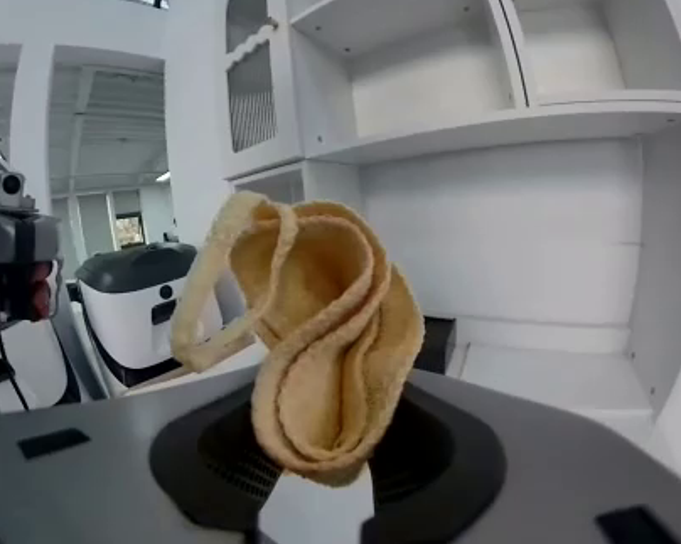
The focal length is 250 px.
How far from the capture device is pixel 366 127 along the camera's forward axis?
630 mm

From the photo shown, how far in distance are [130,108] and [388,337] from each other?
127.94 inches

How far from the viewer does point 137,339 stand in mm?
737

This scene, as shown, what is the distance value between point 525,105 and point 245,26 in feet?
2.22

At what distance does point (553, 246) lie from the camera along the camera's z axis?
477 mm

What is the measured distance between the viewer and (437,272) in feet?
2.12

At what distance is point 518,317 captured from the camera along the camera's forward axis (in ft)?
1.84

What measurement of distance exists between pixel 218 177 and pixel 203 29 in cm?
84.9

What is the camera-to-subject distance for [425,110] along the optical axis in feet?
1.76

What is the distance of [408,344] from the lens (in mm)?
89

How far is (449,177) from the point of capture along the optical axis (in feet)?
1.84

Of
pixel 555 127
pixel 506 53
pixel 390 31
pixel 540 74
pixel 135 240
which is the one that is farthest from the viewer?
pixel 135 240

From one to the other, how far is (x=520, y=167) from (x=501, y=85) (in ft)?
0.63

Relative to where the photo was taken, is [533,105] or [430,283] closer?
[533,105]

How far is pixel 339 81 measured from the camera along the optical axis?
558 mm

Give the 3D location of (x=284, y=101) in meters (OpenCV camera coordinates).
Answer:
(-0.117, -0.353, 0.453)

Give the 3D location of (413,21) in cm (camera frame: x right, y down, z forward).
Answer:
(17.6, -56.6, 40.9)

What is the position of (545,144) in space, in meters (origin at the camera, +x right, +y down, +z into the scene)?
(0.447, -0.262, 0.423)

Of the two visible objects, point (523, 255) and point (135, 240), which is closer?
point (523, 255)

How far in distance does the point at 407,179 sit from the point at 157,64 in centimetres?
193.0

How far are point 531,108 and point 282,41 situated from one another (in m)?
0.50

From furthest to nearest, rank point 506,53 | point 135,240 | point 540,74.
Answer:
point 135,240 > point 540,74 > point 506,53
